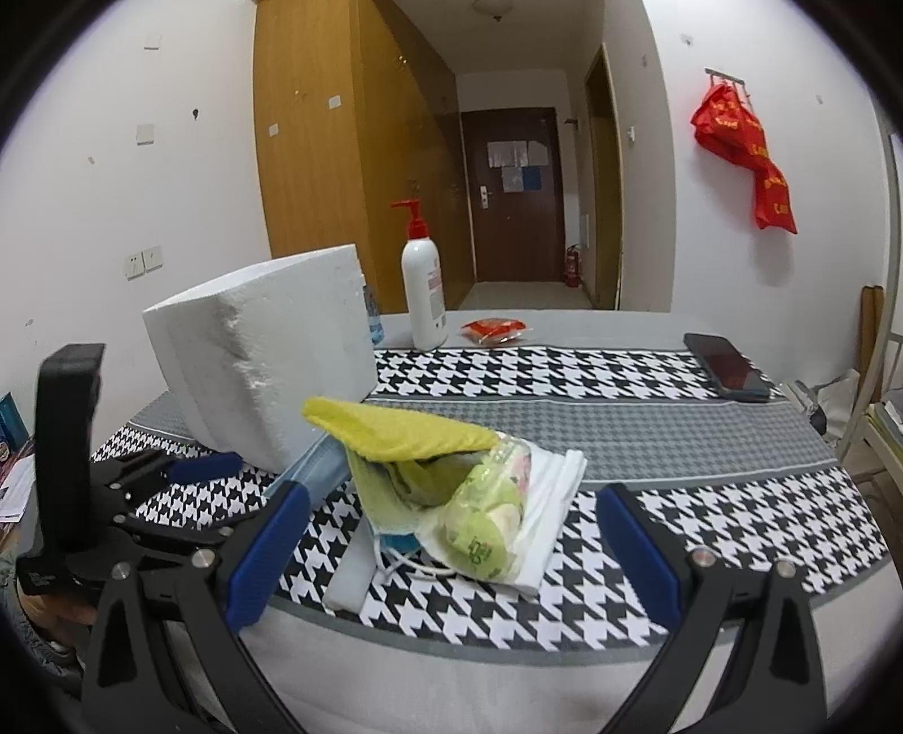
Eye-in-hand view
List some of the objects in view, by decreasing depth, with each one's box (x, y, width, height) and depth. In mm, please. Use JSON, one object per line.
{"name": "red fire extinguisher", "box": [564, 246, 17, 42], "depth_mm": 3453}
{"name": "clear plastic bottle", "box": [363, 285, 22, 61], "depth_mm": 513}
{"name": "red snack packet", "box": [462, 318, 67, 29], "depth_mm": 442}
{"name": "white pump bottle", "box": [392, 200, 56, 151], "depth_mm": 411}
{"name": "black smartphone", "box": [684, 333, 88, 70], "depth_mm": 294}
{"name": "blue face mask", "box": [264, 435, 87, 75], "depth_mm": 226}
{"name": "white foam box", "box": [143, 245, 233, 228], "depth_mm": 210}
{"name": "blue face mask", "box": [374, 531, 83, 53], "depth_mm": 179}
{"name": "green plastic package", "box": [437, 438, 94, 143], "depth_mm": 166}
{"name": "yellow cloth", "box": [303, 397, 196, 66], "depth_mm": 150}

